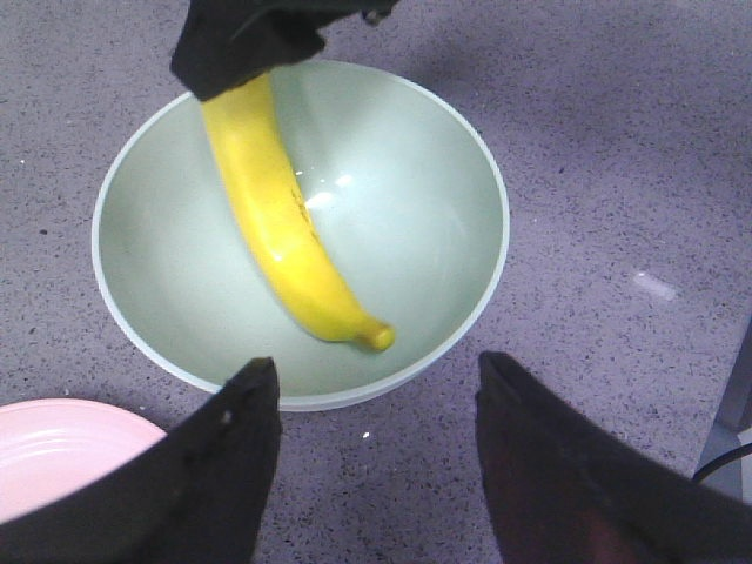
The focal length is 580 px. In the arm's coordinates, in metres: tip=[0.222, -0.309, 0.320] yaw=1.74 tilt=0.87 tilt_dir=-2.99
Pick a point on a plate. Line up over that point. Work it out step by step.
Plate: pixel (59, 443)
Going straight down, the gripper lands at: (353, 522)
Error right in the picture ~ -0.149 m
Error up in the picture ~ 0.032 m
Picture right, in the arm's axes = (cos(yaw), sin(yaw)) = (cos(1.74), sin(1.74)) = (-0.168, 0.986)
Picture up, in the arm's axes = (-sin(yaw), cos(yaw)) = (-0.986, -0.168)
Move = error right * picture right + error up * picture up = -0.149 * (-0.168, 0.986) + 0.032 * (-0.986, -0.168) = (-0.007, -0.152) m
Goal = tip + move = (0.222, -0.309) + (-0.007, -0.152) = (0.215, -0.461) m
Distance to move = sqrt((-0.007)**2 + (-0.152)**2) = 0.152 m
Lined up before the move (within 0.02 m)? 0.152 >= 0.02, so no
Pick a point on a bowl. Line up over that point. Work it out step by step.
Bowl: pixel (403, 187)
Going straight down, the gripper lands at: (353, 522)
Error right in the picture ~ 0.023 m
Error up in the picture ~ 0.185 m
Picture right, in the arm's axes = (cos(yaw), sin(yaw)) = (cos(1.74), sin(1.74)) = (-0.168, 0.986)
Picture up, in the arm's axes = (-sin(yaw), cos(yaw)) = (-0.986, -0.168)
Move = error right * picture right + error up * picture up = 0.023 * (-0.168, 0.986) + 0.185 * (-0.986, -0.168) = (-0.186, -0.008) m
Goal = tip + move = (0.222, -0.309) + (-0.186, -0.008) = (0.036, -0.317) m
Distance to move = sqrt((-0.186)**2 + (-0.008)**2) = 0.186 m
Lined up before the move (within 0.02 m)? 0.186 >= 0.02, so no
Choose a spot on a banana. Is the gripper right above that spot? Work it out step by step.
Banana: pixel (262, 188)
Going straight down, the gripper lands at: (353, 522)
Error right in the picture ~ -0.054 m
Error up in the picture ~ 0.151 m
Picture right, in the arm's axes = (cos(yaw), sin(yaw)) = (cos(1.74), sin(1.74)) = (-0.168, 0.986)
Picture up, in the arm's axes = (-sin(yaw), cos(yaw)) = (-0.986, -0.168)
Move = error right * picture right + error up * picture up = -0.054 * (-0.168, 0.986) + 0.151 * (-0.986, -0.168) = (-0.140, -0.079) m
Goal = tip + move = (0.222, -0.309) + (-0.140, -0.079) = (0.082, -0.388) m
Distance to move = sqrt((-0.140)**2 + (-0.079)**2) = 0.161 m
Lined up (within 0.02 m)? 0.161 >= 0.02, so no
